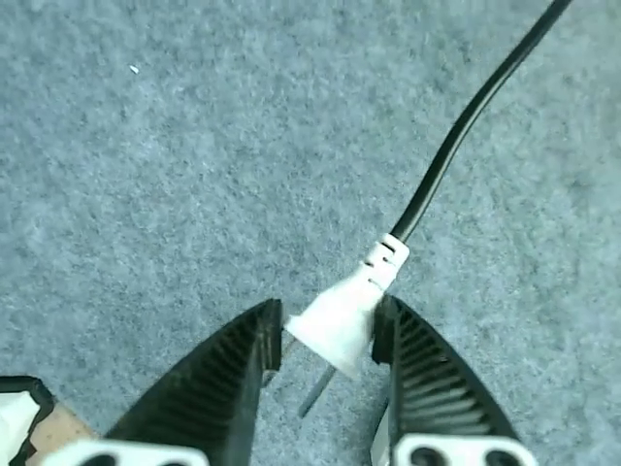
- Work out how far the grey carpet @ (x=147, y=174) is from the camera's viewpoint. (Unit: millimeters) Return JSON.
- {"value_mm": 178}
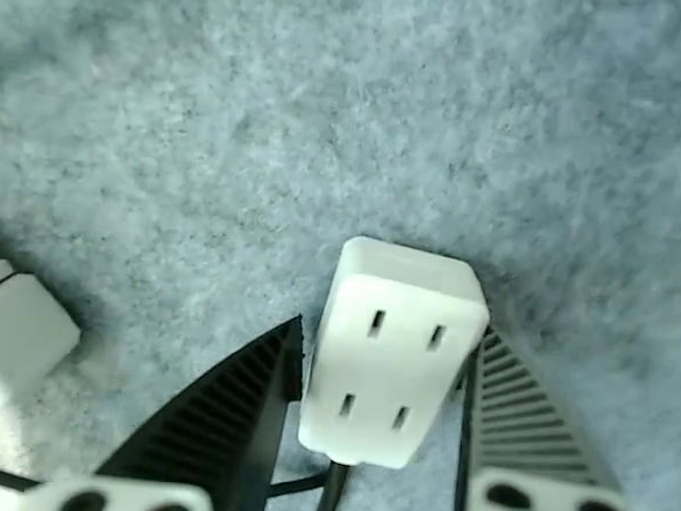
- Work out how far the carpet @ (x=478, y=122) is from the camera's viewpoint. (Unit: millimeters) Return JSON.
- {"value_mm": 106}
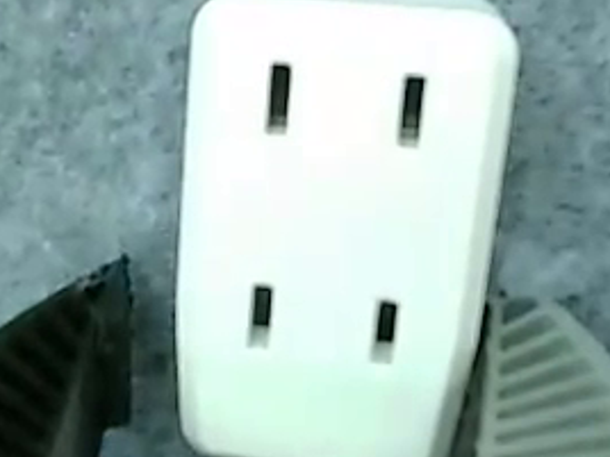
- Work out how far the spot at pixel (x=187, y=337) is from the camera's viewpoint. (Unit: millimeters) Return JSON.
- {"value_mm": 109}
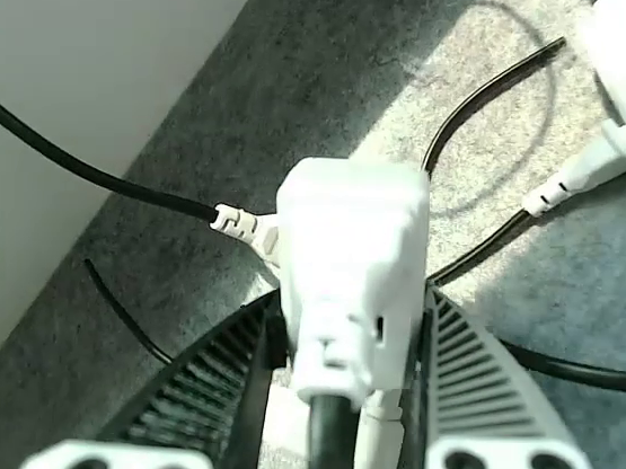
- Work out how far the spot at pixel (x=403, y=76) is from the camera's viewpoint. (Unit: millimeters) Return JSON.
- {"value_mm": 223}
